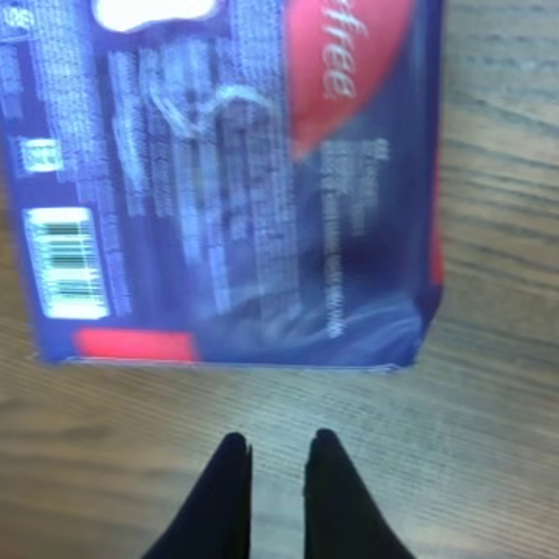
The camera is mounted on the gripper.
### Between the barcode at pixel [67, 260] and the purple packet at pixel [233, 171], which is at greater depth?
The barcode is deeper.

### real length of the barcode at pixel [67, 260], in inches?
Somewhere around 1.3 inches.

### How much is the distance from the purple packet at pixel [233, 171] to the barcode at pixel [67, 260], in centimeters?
I'd say 5.6 centimeters.

